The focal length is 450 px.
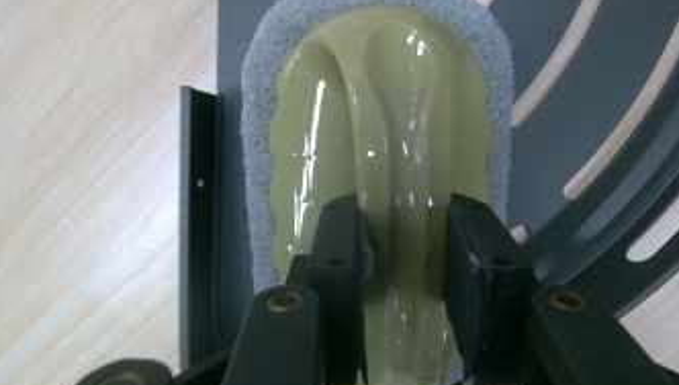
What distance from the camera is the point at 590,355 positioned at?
0.058m

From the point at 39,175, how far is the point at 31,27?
5.7cm

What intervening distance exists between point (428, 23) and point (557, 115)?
10.9 centimetres

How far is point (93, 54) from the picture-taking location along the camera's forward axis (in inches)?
7.06

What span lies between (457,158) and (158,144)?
129 millimetres

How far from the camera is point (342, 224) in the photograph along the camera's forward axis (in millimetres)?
88

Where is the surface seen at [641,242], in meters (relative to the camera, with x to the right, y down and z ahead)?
(0.126, 0.021, 0.178)

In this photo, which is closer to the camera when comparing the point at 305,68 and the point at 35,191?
the point at 305,68

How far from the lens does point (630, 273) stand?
16.2cm

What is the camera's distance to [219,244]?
0.599 ft

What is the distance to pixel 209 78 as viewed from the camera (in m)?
0.180

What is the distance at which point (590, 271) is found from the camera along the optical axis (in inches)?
7.16

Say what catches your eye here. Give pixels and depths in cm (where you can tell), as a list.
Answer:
- dark grey fan-shaped slotted tray (643, 111): 17.9 cm
- grey pad underneath (260, 134)

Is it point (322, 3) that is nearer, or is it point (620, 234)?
point (322, 3)

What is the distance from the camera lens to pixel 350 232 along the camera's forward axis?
85mm

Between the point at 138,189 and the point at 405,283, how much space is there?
134mm

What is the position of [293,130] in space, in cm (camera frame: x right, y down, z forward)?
(-1.1, -1.4, 10.4)

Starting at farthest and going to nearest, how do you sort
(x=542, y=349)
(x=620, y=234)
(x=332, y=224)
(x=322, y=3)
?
(x=620, y=234)
(x=322, y=3)
(x=332, y=224)
(x=542, y=349)
